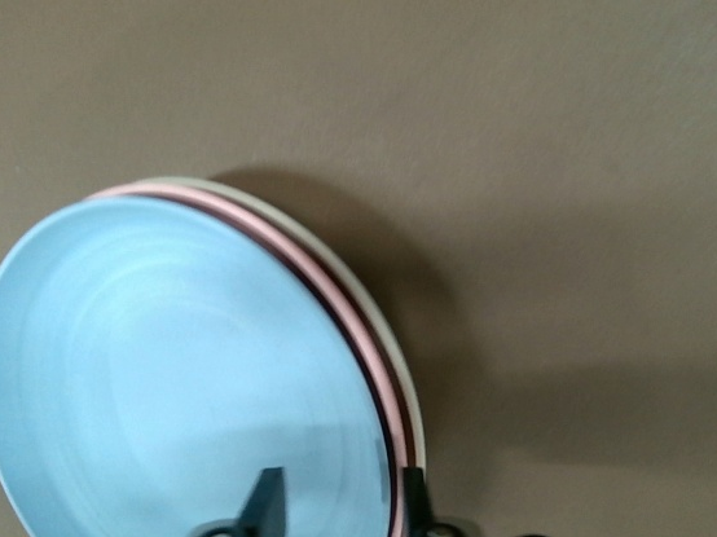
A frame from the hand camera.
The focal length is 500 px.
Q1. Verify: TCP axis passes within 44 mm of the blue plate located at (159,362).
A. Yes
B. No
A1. B

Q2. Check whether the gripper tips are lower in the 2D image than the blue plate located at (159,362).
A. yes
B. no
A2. A

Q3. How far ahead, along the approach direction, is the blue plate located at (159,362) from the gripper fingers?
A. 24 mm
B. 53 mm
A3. B

